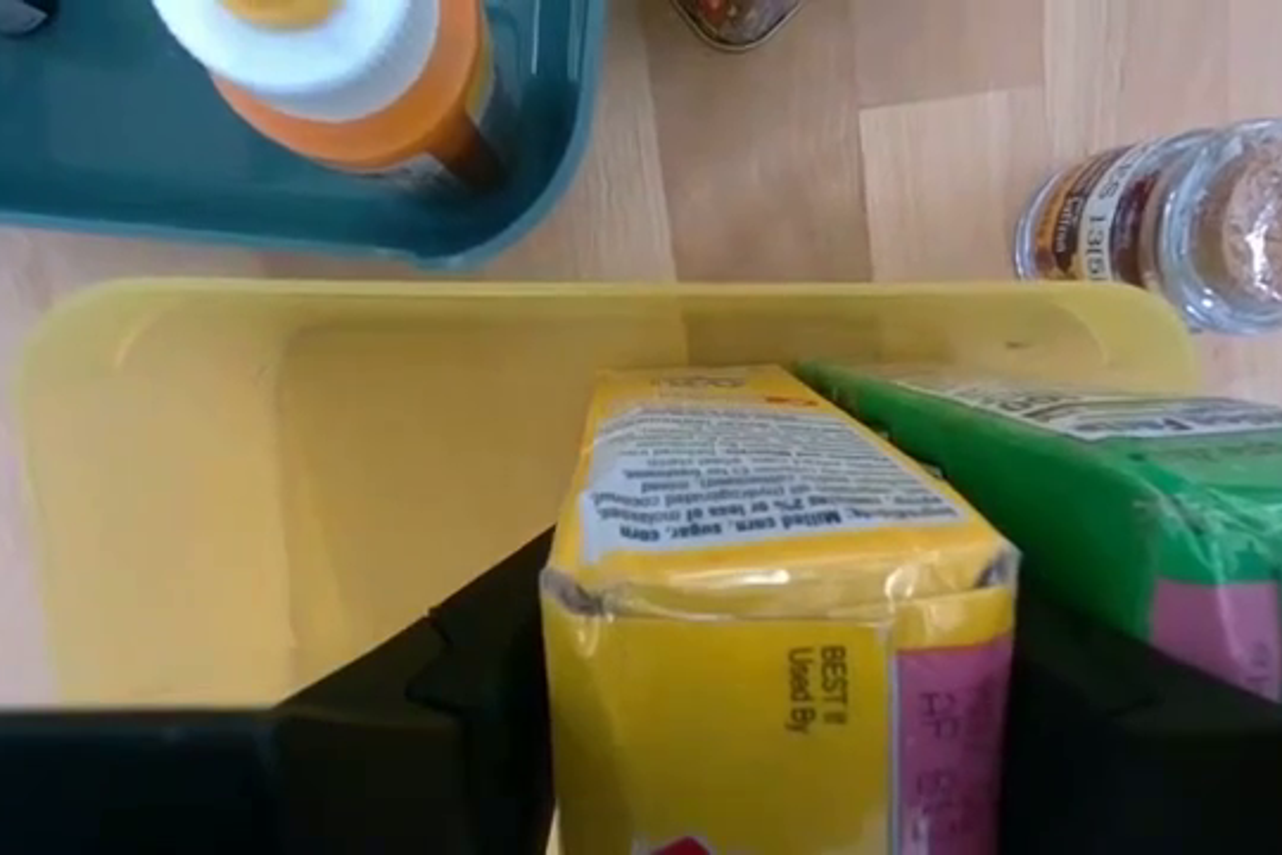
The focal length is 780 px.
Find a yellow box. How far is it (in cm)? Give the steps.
Position in the image: (746, 559)
Edge pixels: (542, 610), (1014, 610)
Size in the image = 1014 - 542 = 472 px
Physical size ≈ 3.9 cm
Distance from the camera = focal length * physical size / size in the image = 780 * 3.9 / 472 = 6.4 cm
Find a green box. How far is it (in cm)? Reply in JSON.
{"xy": [1145, 509], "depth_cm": 7.3}
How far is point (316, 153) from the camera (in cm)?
9.8
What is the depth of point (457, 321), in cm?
17.9
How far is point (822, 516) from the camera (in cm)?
7.1
